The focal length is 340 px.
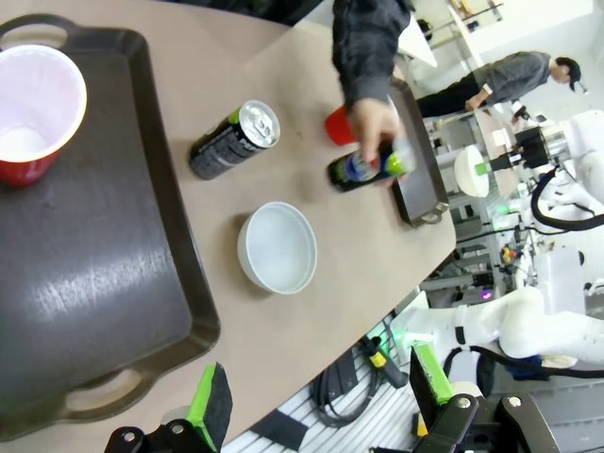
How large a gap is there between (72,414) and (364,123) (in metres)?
0.502

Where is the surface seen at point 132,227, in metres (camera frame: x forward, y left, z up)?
(0.344, 0.176, 0.007)

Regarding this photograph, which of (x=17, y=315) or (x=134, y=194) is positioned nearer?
(x=17, y=315)

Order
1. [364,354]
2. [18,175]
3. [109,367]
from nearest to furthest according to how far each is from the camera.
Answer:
1. [18,175]
2. [109,367]
3. [364,354]

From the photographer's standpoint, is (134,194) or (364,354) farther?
(364,354)

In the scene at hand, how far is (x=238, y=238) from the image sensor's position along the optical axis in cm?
44.5

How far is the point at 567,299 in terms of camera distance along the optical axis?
1.573 meters

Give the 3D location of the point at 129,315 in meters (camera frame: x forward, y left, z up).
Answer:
(0.323, 0.172, -0.085)

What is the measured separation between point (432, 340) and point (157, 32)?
94.5 cm

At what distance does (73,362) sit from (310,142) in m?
0.490

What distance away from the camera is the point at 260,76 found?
530mm

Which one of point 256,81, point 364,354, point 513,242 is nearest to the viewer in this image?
point 256,81

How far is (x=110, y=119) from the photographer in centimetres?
33.6

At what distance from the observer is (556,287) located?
1649 millimetres

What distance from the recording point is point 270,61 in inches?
21.71

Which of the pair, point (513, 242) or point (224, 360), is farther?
point (513, 242)

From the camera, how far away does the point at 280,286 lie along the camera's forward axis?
0.440m

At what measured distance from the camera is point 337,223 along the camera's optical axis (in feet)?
1.951

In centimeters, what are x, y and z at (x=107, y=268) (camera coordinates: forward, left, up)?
(31.3, 19.1, -3.5)

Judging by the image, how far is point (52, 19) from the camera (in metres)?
0.266

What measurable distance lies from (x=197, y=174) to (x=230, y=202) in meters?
0.064

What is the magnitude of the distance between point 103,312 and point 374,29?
0.535 meters

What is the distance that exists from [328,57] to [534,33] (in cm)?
296.0
